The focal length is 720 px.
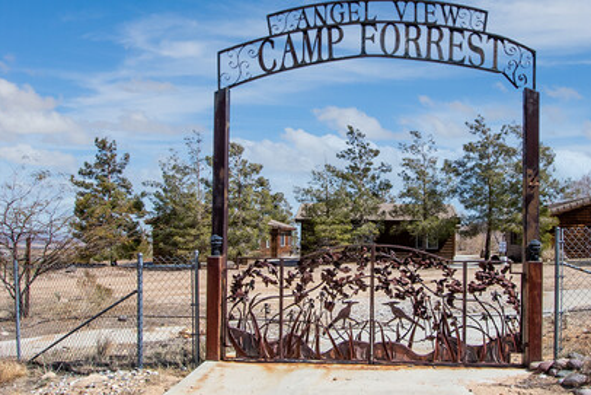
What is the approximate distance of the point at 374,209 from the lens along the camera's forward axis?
42.7m

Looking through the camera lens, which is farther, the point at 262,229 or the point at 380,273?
the point at 262,229

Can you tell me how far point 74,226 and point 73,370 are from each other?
7058mm

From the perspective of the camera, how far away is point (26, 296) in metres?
15.1

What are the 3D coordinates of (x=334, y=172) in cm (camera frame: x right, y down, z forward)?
(234, -143, 4211)

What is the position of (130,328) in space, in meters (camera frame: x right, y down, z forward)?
(-2.91, 2.36, 13.36)

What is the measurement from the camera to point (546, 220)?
33.3 m

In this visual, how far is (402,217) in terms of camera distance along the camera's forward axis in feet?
141

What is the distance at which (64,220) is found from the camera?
51.1 ft

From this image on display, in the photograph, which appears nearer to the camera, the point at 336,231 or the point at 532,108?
the point at 532,108

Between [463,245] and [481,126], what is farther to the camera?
[463,245]

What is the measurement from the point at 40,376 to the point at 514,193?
29.3 m

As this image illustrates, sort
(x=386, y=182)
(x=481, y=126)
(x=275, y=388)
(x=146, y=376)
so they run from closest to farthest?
(x=275, y=388), (x=146, y=376), (x=481, y=126), (x=386, y=182)

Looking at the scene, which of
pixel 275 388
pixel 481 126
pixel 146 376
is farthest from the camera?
pixel 481 126

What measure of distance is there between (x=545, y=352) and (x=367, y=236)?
31844 millimetres

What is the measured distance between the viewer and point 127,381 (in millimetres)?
8408

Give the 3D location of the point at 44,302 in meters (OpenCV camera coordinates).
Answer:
(-5.95, 2.53, 18.15)

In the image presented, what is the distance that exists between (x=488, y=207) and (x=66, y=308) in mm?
24844

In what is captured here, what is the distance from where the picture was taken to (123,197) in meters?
40.9

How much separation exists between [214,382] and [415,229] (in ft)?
108

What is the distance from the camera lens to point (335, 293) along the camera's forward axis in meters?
8.17

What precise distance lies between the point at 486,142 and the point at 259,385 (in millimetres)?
31236

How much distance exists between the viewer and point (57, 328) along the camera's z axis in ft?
45.5
